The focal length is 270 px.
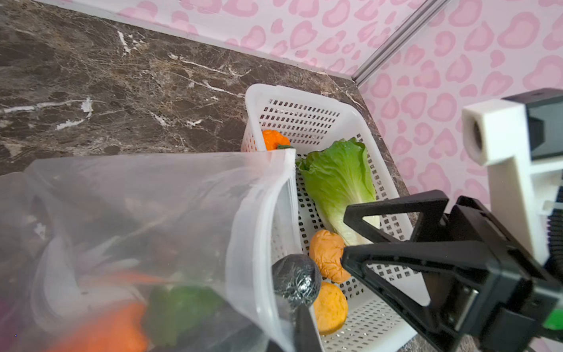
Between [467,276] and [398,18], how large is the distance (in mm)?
746

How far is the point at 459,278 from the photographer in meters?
0.14

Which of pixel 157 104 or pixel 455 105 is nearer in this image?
pixel 157 104

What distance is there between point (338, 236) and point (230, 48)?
0.41 m

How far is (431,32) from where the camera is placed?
69.9 cm

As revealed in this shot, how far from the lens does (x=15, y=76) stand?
0.31 metres

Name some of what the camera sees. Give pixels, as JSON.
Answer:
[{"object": "carrot", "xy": [77, 348]}]

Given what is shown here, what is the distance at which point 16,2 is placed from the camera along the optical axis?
0.35m

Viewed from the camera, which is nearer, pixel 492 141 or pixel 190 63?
pixel 492 141

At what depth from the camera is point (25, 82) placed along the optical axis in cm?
31.7

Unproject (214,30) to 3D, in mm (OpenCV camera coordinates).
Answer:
(-135, -277, 541)

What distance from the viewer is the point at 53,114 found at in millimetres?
319

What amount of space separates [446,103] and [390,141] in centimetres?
18.2

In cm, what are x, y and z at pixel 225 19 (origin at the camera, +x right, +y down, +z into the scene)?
(-11.0, -29.1, 52.9)

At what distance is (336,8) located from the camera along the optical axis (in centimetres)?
59.9

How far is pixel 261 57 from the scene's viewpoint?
603mm

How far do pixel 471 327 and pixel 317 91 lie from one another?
0.59 m

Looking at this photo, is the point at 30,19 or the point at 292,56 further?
the point at 292,56
